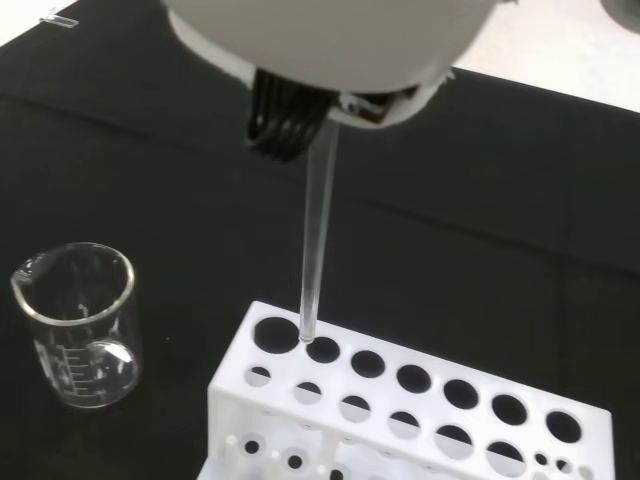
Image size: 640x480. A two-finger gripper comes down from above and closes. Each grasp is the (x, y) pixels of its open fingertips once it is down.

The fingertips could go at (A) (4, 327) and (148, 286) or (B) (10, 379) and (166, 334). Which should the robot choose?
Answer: A

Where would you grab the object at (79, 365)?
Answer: [[3, 326], [151, 290]]

